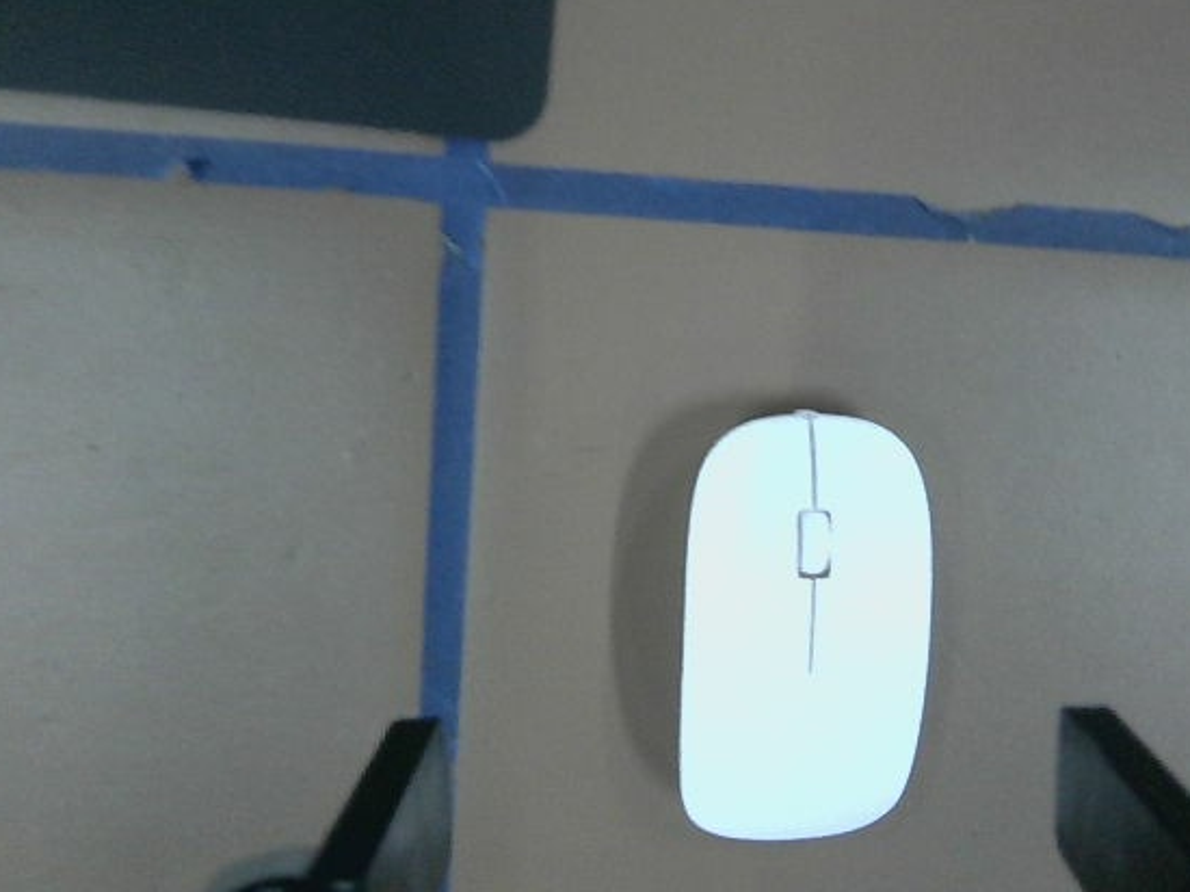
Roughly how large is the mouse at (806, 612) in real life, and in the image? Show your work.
Real size ≈ 10.5 cm
Edge pixels: (799, 838), (814, 412)
Size in pixels = √((814 − 799)² + (838 − 412)²) = 426 px
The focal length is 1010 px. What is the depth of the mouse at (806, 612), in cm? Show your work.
Depth = focal length × real size / size in pixels = 1010 × 10.5 / 426 = 24.9 cm
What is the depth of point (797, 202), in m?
0.228
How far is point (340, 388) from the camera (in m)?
0.231
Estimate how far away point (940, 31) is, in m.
0.221
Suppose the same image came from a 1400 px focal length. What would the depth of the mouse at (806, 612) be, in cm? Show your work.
Depth = focal length × real size / size in pixels = 1400 × 10.5 / 426 = 34.5 cm
